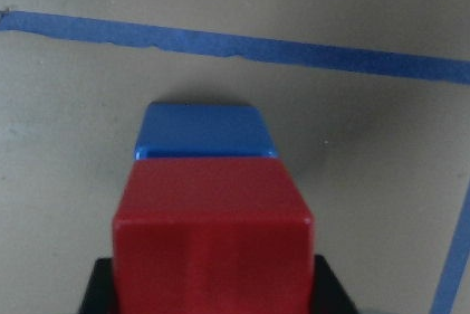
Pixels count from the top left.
What side-to-side motion aligns the claw with the blue block seen at (175, 130)? No need to be exact.
Left by 1 cm

From the tips of the fingers, how far is it to the red block seen at (213, 234)? No need to be exact.
About 3 cm

How far in front of the end effector tip, along its axis, is the blue block seen at (175, 130)? No need to be exact.
About 4 cm

tell me up or down in the wrist image to point at the blue block seen at (175, 130)
Up

